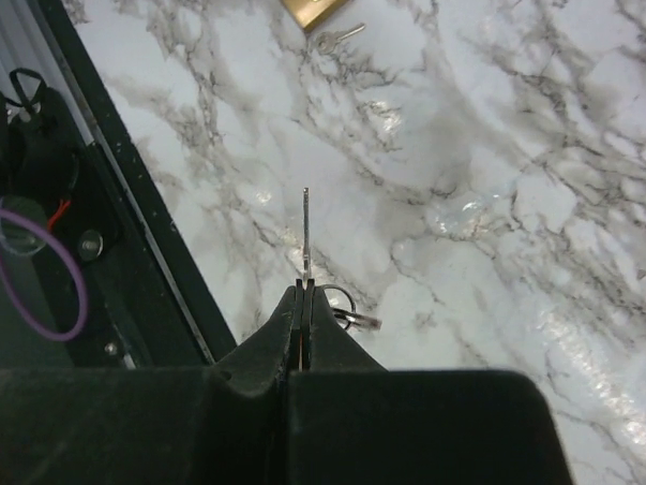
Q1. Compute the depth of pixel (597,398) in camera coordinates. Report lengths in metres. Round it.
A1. Close to 0.27 m.

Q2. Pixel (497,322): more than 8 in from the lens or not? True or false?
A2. true

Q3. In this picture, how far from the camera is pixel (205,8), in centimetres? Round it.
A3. Close to 40 cm.

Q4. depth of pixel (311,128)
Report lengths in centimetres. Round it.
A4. The depth is 35 cm.

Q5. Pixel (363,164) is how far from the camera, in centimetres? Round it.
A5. Close to 33 cm.

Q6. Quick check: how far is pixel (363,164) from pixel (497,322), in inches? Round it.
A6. Around 6 in.

